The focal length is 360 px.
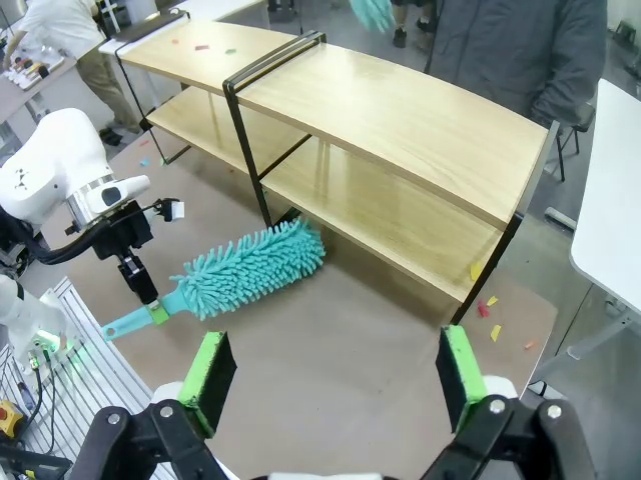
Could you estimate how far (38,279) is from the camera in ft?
5.716

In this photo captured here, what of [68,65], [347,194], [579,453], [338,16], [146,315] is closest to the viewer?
[579,453]

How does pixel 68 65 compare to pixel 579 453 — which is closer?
pixel 579 453

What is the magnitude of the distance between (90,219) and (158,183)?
0.477 metres

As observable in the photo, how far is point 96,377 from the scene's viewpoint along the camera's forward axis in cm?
73.4

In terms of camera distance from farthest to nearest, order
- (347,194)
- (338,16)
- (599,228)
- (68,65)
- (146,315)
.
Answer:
(338,16) → (68,65) → (599,228) → (347,194) → (146,315)

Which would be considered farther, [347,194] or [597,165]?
[597,165]

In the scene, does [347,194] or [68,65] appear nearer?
[347,194]

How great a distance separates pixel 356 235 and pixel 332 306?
0.556 ft

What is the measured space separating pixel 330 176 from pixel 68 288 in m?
0.843

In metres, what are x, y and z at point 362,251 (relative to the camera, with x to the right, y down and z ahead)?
(0.082, 0.009, 0.719)

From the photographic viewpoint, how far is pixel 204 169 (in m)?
0.887

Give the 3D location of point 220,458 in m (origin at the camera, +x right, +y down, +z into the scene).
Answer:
(-0.167, 0.353, 0.516)

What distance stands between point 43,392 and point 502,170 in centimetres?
110.6

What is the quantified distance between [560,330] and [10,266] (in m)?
3.130

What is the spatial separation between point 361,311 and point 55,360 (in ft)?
2.634

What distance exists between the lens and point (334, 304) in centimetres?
66.0

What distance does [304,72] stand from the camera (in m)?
0.496

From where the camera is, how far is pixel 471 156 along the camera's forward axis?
1.230 feet

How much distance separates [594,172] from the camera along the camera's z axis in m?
0.808

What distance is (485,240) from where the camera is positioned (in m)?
0.523

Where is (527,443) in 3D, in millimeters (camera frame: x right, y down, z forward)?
(58, 55, 79)

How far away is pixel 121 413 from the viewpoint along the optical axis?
8.6 centimetres
